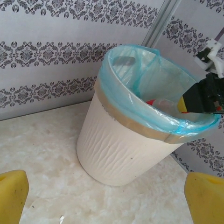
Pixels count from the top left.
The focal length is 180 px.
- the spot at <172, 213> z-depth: 20.7 in.
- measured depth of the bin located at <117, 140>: 14.7 in.
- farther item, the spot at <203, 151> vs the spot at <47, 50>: The spot at <203, 151>.
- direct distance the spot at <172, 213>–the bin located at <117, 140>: 12.6 in.
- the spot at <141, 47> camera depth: 19.2 in.
